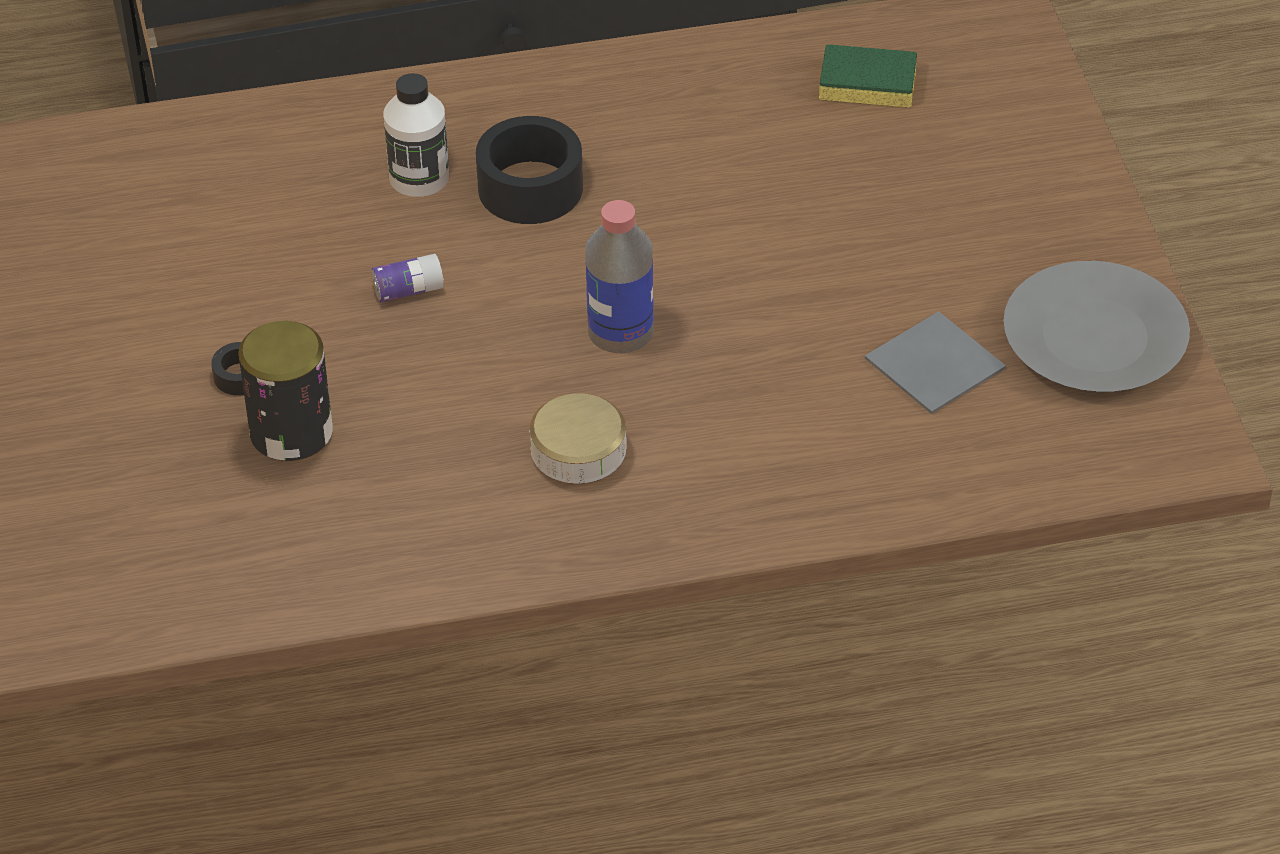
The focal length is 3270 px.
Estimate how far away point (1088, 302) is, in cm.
302.8
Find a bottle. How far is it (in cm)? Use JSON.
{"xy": [619, 281], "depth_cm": 292.8}
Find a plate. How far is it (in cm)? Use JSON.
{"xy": [1096, 326], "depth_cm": 300.7}
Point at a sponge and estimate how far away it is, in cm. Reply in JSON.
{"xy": [868, 75], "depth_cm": 322.0}
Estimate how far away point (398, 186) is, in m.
3.14
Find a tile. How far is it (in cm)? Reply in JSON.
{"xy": [935, 362], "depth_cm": 297.7}
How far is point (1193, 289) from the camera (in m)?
3.93
